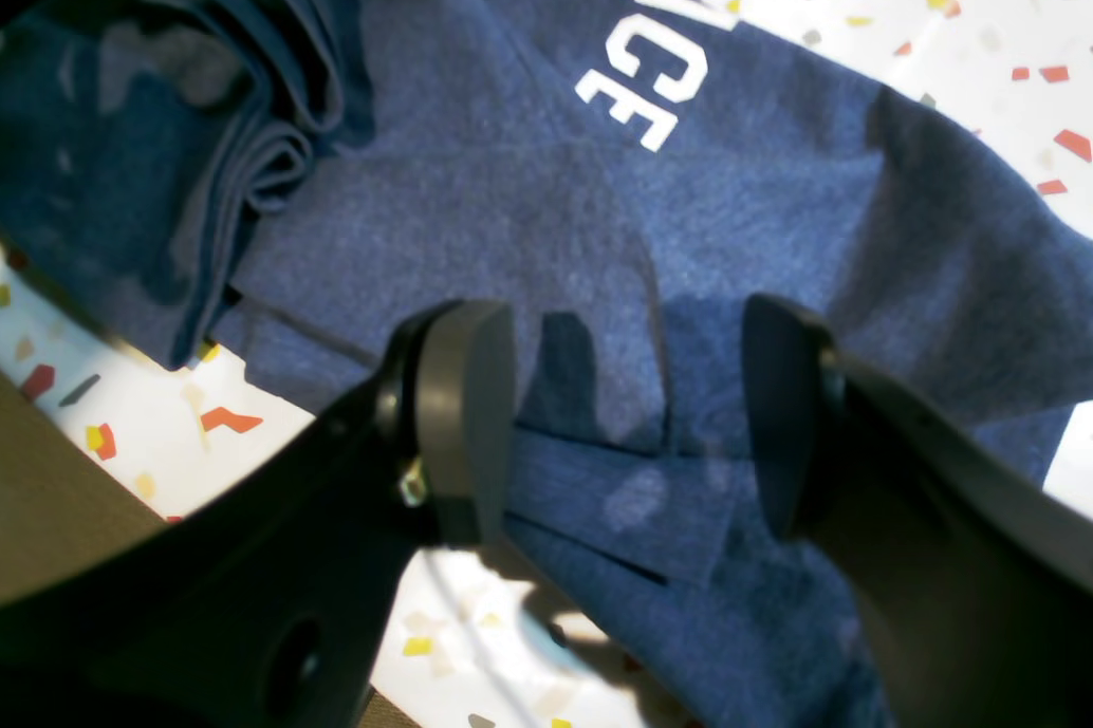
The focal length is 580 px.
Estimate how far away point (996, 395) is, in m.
0.152
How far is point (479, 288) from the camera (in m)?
0.171
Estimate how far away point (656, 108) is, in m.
0.199
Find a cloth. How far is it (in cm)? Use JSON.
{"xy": [781, 182], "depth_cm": 16.9}
